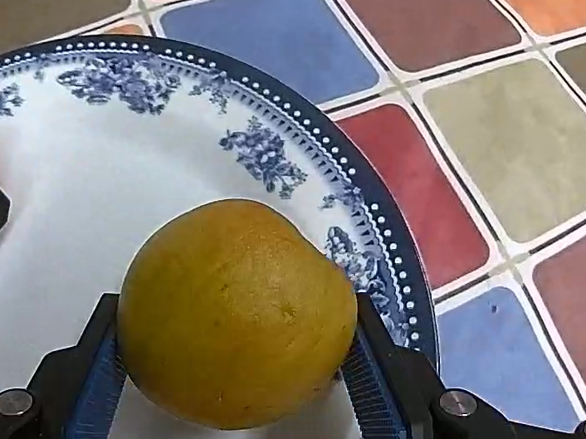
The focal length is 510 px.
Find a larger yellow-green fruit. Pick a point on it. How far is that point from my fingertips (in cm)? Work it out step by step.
Where the fingertips would meet: at (238, 308), depth: about 12.9 cm
Larger yellow-green fruit: at (233, 316), depth: about 8.7 cm
Forward = object depth - fingertip depth = 8.7 - 12.9 = -4.2 cm
Right of the fingertips: about -0.1 cm
Down from the fingertips: about -1.1 cm
Straight-line distance = sqrt(forward^2 + right^2 + down^2) = sqrt((-4.2)^2 + (-0.1)^2 + (-1.1)^2) = 4.3 cm
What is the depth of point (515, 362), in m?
0.13
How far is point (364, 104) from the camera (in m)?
0.18
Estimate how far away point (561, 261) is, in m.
0.14
